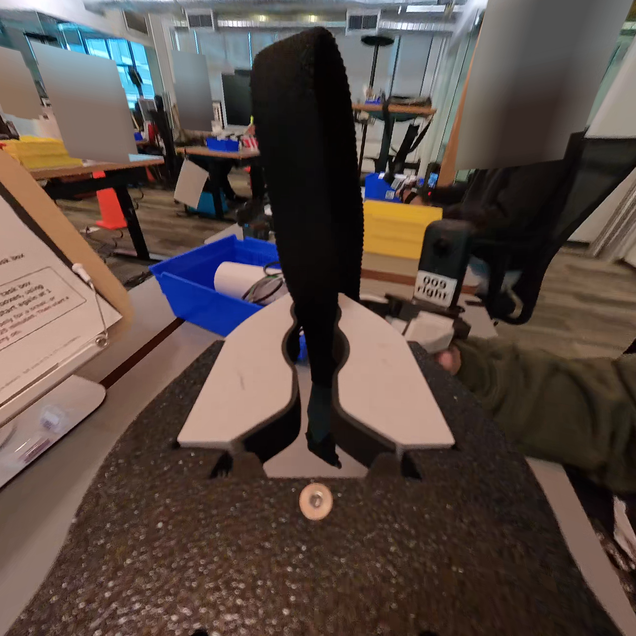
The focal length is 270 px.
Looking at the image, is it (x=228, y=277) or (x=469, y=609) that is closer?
(x=469, y=609)

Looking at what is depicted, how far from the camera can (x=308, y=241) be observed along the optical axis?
0.091 m

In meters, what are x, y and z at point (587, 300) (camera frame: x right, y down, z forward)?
(2.224, -0.141, 2.200)

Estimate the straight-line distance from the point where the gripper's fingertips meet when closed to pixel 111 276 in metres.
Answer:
0.324

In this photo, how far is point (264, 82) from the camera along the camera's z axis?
7.1 centimetres

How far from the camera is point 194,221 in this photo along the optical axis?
10.721 feet

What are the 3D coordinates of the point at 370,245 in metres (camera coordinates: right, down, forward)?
(0.151, -0.209, 0.772)

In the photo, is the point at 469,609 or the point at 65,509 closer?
the point at 469,609

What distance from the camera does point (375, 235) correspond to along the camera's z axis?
748mm

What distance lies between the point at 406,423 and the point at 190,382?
6.1 cm

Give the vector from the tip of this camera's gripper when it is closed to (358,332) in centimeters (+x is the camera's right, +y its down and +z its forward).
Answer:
(1.5, 1.6, -4.5)

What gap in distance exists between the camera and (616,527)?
0.282 metres

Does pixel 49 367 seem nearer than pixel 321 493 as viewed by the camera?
No

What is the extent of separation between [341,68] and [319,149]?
29mm

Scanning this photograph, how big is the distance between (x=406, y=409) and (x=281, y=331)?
50 mm

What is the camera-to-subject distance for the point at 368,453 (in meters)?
0.069

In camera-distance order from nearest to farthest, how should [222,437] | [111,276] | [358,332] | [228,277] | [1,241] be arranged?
[222,437], [358,332], [1,241], [111,276], [228,277]

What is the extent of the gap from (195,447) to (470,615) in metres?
0.057

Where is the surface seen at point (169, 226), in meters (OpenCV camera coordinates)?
(-1.695, -1.051, 3.051)

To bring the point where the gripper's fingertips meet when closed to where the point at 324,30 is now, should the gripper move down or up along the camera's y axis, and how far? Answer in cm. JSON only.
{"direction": "up", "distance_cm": 6.6}

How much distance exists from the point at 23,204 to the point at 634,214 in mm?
4419

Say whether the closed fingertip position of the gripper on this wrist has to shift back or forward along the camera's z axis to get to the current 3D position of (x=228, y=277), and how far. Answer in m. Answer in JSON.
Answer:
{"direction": "forward", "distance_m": 0.371}

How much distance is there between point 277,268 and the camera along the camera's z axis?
0.572 m

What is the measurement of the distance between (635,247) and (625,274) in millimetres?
354

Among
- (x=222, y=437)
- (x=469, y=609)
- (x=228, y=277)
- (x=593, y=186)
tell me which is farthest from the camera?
(x=593, y=186)

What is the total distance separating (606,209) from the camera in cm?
297.8

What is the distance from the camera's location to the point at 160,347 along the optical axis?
0.437 metres
